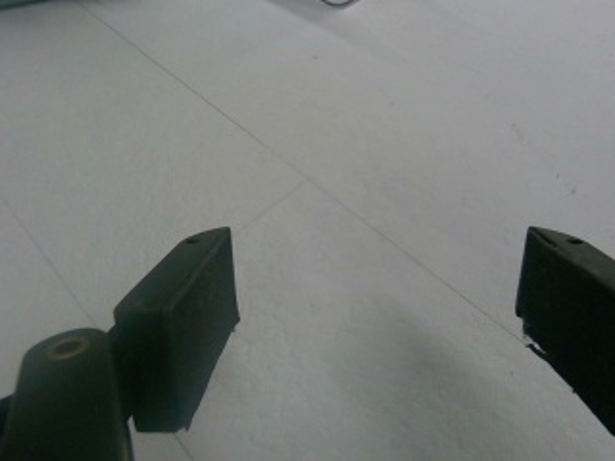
What is the depth value of pixel (379,196) in cm? Return JSON.
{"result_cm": 16.8}

What is the depth value of pixel (68,31) in cm? Return JSON.
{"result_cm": 24.1}

What is the depth value of pixel (268,89) in cm? Return JSON.
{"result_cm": 20.8}

What is the depth value of pixel (450,348) in cm? Return JSON.
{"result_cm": 13.3}

What is the depth value of pixel (52,68) in cm? Return JSON.
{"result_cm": 22.3}

